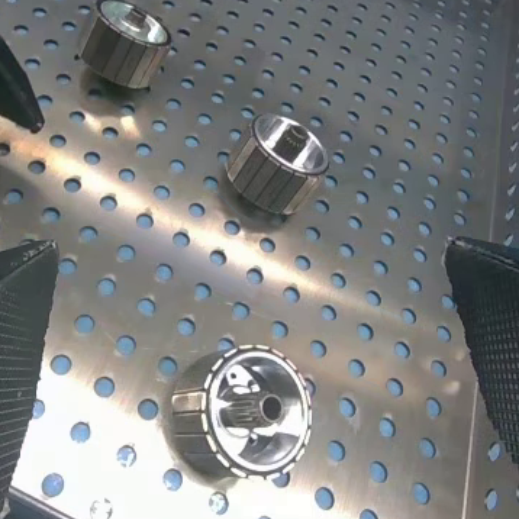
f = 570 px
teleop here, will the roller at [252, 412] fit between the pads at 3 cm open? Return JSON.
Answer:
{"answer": false}
